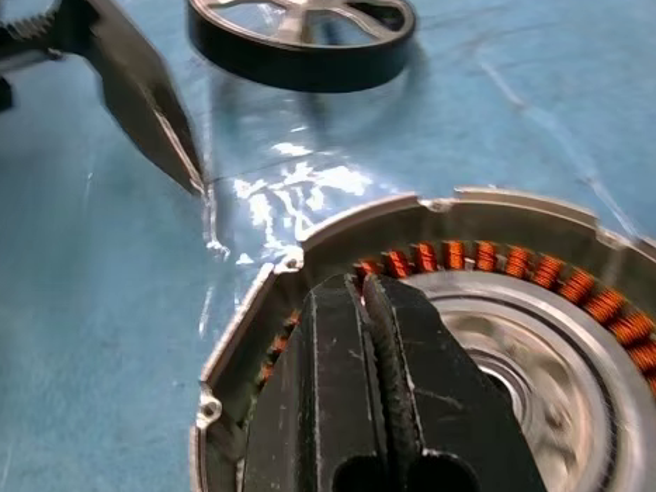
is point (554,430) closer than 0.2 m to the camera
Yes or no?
yes
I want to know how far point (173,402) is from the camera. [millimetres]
Depth: 133 mm.
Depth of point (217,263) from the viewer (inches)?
Close to 6.2 in.
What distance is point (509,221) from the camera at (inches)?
Looks like 4.8 in.
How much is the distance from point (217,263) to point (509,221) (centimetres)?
Roughly 8.0 cm in a straight line.
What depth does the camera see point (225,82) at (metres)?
Roughly 0.216 m from the viewpoint.
